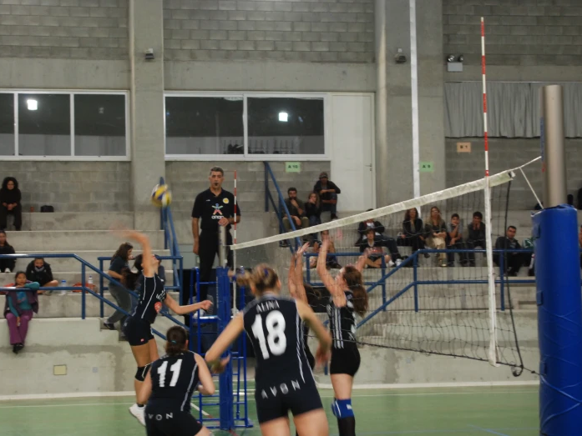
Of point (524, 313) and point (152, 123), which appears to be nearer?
point (524, 313)

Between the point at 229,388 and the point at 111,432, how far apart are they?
1676 mm

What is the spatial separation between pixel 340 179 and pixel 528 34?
6081 mm

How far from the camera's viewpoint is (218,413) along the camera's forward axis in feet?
35.9

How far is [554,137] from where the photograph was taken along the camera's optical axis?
5.27 m

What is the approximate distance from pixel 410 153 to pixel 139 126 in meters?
6.35

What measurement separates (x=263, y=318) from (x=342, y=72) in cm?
1492

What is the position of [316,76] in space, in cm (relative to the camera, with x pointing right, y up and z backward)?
(63, 344, -1965)

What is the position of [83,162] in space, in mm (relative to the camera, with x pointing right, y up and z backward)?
(-4895, 1317, -19024)

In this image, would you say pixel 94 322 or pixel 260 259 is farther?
pixel 260 259

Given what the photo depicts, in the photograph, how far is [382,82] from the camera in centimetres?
1937

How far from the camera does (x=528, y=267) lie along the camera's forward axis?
54.1 feet

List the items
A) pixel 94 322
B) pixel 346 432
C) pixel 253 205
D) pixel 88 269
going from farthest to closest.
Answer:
1. pixel 253 205
2. pixel 88 269
3. pixel 94 322
4. pixel 346 432

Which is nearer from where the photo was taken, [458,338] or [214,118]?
[458,338]

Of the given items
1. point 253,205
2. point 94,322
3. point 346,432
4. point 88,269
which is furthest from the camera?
point 253,205

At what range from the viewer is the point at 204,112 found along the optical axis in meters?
19.5

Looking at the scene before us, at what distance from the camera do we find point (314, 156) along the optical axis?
1963 centimetres

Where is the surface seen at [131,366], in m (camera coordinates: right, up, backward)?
(-2.63, -2.45, -13.34)

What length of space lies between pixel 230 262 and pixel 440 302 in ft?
17.3

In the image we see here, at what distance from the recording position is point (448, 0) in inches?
794

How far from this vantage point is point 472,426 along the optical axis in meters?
10.0

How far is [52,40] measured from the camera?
19.0 metres

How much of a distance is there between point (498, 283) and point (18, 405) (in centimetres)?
838
